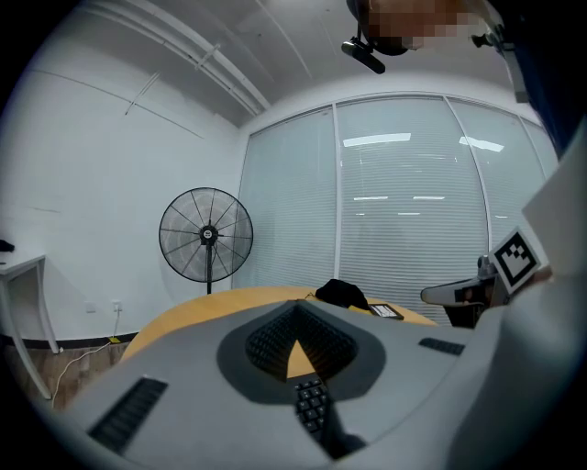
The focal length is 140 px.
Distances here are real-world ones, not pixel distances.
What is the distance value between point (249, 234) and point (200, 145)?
1.155 meters

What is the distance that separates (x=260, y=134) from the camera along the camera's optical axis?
142.5cm

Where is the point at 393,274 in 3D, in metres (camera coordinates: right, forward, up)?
(0.617, 0.740, -0.245)

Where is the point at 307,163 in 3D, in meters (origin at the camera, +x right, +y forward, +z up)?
(0.115, 1.098, 0.605)

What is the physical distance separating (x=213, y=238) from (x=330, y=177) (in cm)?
104.6

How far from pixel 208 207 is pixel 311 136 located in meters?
1.093

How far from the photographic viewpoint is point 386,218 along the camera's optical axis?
0.794 meters

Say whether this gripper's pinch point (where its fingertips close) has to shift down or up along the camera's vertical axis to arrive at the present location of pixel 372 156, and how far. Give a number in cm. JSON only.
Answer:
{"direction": "up", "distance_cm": 62.9}

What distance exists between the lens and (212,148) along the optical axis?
130.8 centimetres

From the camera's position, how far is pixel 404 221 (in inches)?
28.96

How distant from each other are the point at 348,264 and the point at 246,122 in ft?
7.178

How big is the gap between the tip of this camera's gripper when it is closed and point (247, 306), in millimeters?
515

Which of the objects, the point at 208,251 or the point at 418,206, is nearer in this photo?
the point at 418,206

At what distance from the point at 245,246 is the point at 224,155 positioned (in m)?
1.187

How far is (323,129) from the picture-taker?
1057 mm

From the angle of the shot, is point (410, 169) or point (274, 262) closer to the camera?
point (410, 169)

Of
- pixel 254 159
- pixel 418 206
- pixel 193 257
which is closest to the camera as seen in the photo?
pixel 418 206

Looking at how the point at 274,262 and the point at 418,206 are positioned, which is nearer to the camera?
the point at 418,206

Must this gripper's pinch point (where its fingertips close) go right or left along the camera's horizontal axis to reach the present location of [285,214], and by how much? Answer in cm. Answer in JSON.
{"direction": "left", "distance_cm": 8.0}

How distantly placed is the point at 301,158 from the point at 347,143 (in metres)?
0.408

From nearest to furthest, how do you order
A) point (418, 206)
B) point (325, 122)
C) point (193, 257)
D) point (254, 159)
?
point (418, 206), point (193, 257), point (325, 122), point (254, 159)

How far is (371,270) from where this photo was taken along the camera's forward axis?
0.806 meters

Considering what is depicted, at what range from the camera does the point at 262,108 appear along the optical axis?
1.429m

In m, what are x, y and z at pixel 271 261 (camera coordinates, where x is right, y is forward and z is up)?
(-0.191, 1.159, -0.226)

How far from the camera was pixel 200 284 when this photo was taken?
119.5cm

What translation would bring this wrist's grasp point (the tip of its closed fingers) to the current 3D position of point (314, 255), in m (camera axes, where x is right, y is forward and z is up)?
(0.137, 0.883, -0.099)

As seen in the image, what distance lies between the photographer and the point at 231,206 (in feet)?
3.664
